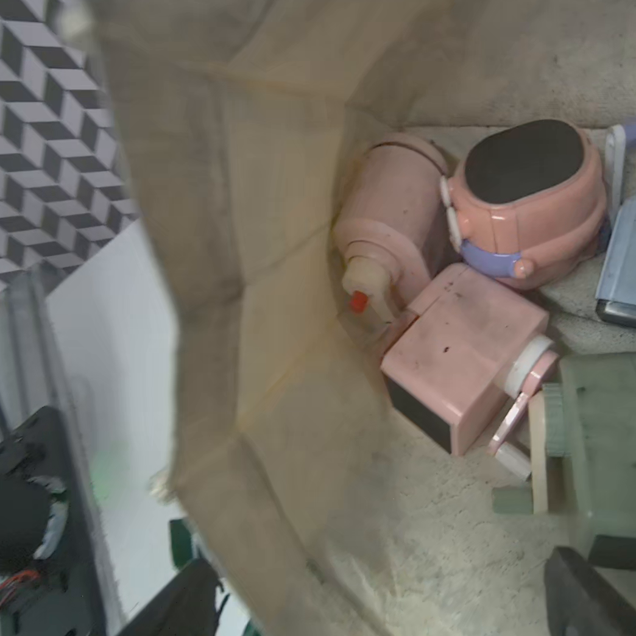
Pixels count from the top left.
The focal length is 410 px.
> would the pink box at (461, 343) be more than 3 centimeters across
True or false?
True
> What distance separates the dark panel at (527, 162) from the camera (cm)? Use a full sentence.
In this image, the depth of the dark panel at (527, 162) is roughly 18.3 centimeters.
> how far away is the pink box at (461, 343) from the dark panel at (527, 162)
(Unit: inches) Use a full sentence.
The straight-line distance between the dark panel at (527, 162) and the pink box at (461, 343) is 3.2 inches.
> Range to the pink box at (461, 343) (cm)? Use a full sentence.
The distance between the lens and the pink box at (461, 343) is 18.3 centimeters.
